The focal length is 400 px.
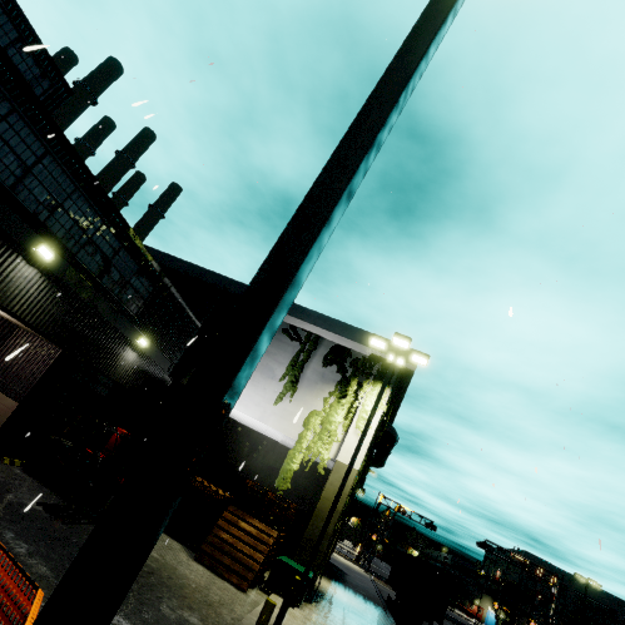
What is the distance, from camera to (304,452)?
1733 centimetres

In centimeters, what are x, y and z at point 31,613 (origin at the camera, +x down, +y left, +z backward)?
(242, 226, -317)

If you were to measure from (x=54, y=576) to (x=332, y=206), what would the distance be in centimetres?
841

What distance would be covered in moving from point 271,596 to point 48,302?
37.3 feet

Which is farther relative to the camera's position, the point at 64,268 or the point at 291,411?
the point at 291,411

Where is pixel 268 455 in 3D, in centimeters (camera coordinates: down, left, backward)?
(757, 236, -2128)

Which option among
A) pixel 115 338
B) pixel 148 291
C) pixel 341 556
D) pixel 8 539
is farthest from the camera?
pixel 341 556

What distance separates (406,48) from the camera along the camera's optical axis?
8.75ft

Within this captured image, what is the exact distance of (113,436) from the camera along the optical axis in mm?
15441

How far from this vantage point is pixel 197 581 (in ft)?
35.3

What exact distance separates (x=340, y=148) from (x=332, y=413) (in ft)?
54.3

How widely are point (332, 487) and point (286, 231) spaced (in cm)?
1602

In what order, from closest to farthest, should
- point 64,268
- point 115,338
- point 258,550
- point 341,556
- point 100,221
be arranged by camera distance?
point 64,268
point 100,221
point 258,550
point 115,338
point 341,556

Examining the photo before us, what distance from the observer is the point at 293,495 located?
20.3 m

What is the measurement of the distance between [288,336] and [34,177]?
12.6 meters

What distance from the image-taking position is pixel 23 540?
752cm

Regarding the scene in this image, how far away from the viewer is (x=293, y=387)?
1870 cm

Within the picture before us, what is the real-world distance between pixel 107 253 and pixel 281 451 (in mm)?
13531

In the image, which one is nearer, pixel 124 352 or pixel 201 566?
pixel 201 566

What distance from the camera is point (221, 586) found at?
11.5 meters

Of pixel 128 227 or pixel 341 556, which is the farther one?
pixel 341 556

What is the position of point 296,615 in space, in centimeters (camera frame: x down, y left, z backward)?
(921, 51, -1226)

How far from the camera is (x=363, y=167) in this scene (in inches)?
90.1
